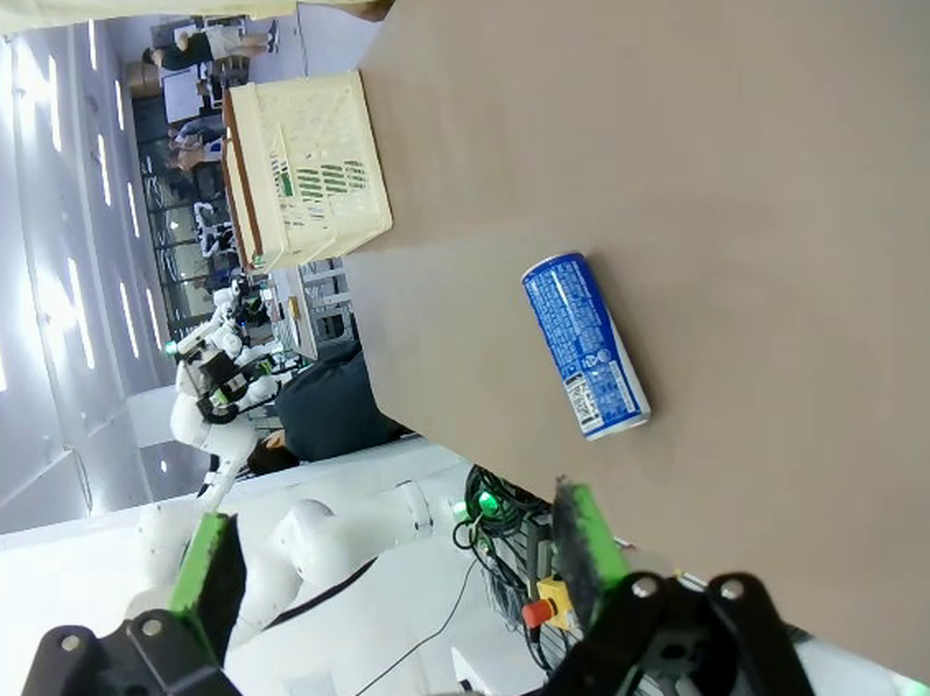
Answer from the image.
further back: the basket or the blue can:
the basket
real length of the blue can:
0.131 m
